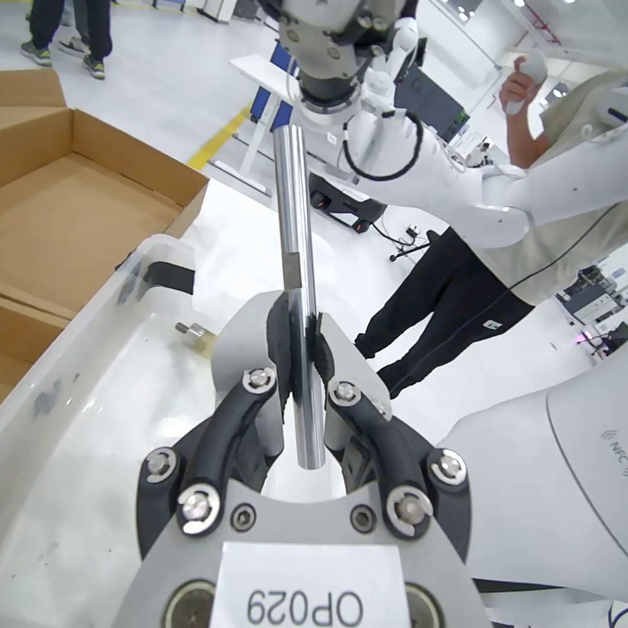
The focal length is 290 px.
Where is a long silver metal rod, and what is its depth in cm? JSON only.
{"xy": [287, 138], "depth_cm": 11.4}
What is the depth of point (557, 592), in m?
0.22
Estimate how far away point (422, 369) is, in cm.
97.2
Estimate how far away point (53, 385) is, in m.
0.17
